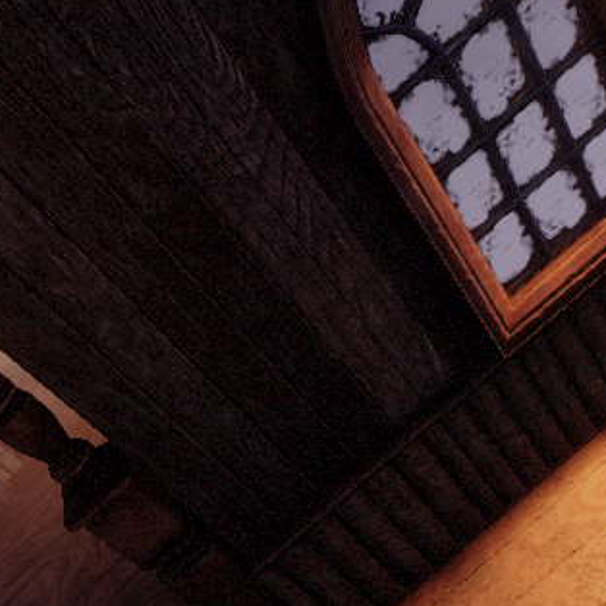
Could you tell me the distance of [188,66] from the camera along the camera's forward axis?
207 centimetres

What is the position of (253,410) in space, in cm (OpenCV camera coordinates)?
(-22, 46, 260)

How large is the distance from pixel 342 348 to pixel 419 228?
58 cm

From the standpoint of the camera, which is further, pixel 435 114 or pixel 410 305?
pixel 435 114

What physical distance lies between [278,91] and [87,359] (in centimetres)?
120

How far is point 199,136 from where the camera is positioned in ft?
7.08

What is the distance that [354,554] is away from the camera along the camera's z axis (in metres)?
3.03

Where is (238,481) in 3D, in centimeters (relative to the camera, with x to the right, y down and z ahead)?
(-30, 80, 269)

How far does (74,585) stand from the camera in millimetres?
4838

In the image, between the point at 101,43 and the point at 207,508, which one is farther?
the point at 207,508

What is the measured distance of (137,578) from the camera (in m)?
4.48

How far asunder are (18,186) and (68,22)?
0.54m

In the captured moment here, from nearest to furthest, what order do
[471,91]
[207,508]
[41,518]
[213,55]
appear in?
[213,55], [207,508], [41,518], [471,91]

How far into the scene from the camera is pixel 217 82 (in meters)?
2.12

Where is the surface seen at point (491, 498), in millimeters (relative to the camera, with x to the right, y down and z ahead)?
(942, 1016, 3253)

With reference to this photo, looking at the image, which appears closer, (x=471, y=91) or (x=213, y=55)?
(x=213, y=55)

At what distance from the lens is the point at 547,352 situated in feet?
10.0

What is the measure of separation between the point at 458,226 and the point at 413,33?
751 mm

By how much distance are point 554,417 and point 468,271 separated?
1.06m

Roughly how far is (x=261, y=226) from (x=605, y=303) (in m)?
1.75

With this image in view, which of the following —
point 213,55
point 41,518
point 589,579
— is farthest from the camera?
point 41,518

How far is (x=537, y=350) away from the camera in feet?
9.93

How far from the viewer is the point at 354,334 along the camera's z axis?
266 cm
